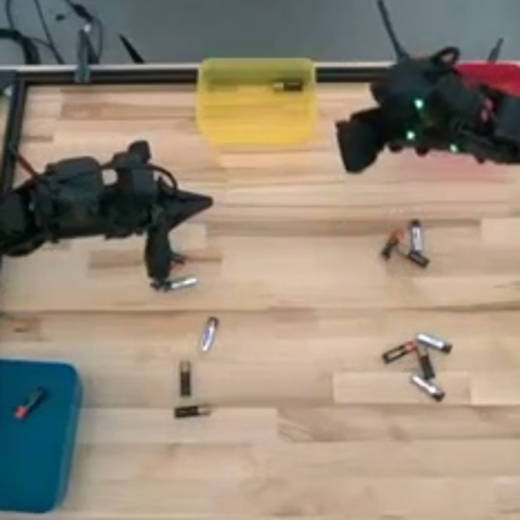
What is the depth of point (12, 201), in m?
0.860
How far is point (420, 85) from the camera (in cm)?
79.5
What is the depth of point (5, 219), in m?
0.840
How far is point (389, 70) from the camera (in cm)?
88.0
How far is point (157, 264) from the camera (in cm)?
87.8
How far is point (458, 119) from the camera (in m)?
0.810
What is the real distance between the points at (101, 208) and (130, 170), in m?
0.066
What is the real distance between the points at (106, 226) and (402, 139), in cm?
39.2
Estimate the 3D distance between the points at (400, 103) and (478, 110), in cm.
10.7
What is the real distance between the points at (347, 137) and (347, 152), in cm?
2.3
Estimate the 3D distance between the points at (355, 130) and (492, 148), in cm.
16.6
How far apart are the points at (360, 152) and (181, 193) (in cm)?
24.6
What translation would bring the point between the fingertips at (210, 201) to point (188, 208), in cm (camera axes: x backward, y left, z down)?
2.8, 2.7, 0.8
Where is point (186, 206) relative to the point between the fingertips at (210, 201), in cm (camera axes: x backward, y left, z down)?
2.7, 3.0, 0.5
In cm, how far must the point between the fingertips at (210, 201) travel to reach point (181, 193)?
4.3
